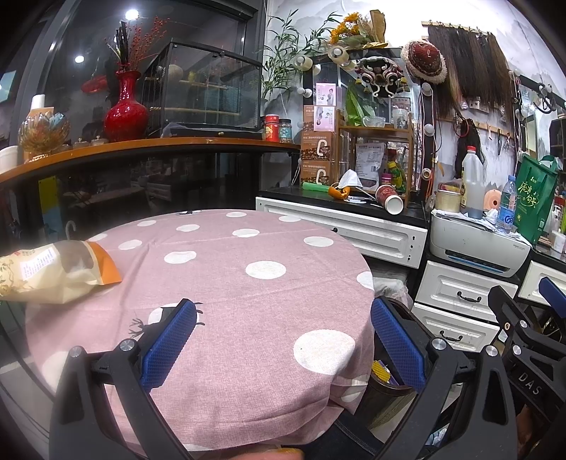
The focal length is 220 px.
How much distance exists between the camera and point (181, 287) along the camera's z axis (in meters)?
0.313

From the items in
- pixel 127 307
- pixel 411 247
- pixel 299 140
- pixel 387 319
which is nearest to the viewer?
pixel 387 319

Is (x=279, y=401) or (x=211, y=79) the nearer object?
(x=279, y=401)

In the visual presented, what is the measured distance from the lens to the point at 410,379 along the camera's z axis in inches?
2.38

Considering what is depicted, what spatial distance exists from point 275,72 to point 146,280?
144.6 cm

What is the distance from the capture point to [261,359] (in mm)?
197

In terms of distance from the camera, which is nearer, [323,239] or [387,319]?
[387,319]

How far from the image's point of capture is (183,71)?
0.705 meters

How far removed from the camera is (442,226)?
56.8 centimetres

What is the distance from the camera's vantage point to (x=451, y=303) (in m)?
0.609

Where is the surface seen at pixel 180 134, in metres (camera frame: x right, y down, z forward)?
(-0.410, -0.407, 0.727)

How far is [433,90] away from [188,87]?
1166mm

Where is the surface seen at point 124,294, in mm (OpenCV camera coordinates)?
(-255, 91, 270)

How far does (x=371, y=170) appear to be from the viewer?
890 mm

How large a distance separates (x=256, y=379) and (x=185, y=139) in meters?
0.801

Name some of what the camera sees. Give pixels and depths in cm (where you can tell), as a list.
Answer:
- curved wood-topped counter [141,145]: 56.4 cm
- red vase [126,113]: 65.2 cm
- pink table [247,318]: 25.9 cm
- snack bag [53,272]
- glass case [205,92]

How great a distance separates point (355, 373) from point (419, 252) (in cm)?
54.8

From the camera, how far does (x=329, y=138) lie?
1025 mm
